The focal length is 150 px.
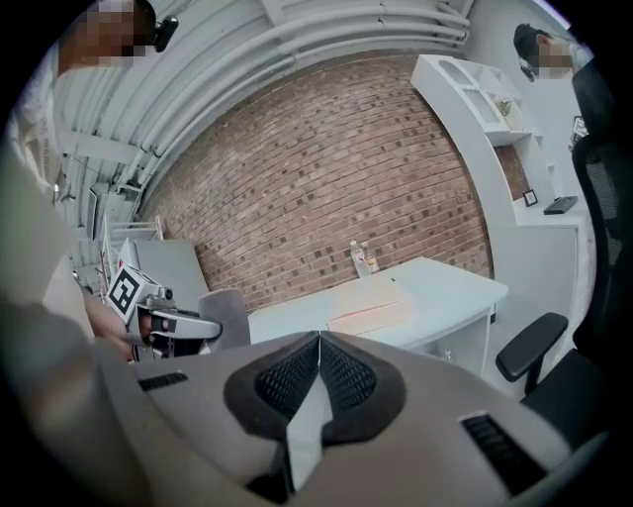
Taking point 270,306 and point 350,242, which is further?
point 270,306

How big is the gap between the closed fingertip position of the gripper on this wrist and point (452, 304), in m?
0.412

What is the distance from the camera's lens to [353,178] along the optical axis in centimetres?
84.8

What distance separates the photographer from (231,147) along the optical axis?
3.177 feet

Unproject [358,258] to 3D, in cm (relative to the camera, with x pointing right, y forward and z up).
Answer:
(21.9, 80.7, -1.0)

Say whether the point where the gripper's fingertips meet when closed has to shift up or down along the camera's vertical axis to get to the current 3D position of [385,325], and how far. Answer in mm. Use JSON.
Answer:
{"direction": "down", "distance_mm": 125}

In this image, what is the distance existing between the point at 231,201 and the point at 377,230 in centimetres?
107.6

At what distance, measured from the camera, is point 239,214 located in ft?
3.363

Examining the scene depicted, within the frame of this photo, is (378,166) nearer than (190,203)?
Yes

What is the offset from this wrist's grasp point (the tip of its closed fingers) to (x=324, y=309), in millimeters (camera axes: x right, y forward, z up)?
(35, 548, -184)

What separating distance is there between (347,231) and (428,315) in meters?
0.664

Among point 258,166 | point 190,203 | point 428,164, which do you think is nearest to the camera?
point 428,164

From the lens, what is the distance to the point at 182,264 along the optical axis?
93.3 cm

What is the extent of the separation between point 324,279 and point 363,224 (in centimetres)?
42.5

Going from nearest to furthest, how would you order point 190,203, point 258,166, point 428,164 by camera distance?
point 428,164, point 258,166, point 190,203

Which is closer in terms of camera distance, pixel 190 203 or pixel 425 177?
pixel 425 177

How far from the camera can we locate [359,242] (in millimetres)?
890

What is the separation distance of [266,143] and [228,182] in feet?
1.393

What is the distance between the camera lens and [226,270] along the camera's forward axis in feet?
3.638

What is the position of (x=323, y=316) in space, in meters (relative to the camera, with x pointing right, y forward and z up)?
(0.021, 0.587, -0.243)

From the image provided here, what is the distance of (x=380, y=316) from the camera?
0.357m

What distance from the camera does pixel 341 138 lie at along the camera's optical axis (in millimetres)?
823

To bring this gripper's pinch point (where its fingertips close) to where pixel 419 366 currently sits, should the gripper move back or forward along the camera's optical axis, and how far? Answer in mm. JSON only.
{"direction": "back", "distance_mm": 56}

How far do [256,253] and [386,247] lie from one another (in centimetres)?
87.8

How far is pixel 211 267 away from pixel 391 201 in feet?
4.854

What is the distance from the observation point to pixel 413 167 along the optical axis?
0.766 metres

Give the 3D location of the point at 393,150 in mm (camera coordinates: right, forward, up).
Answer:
(474, 775, 683)
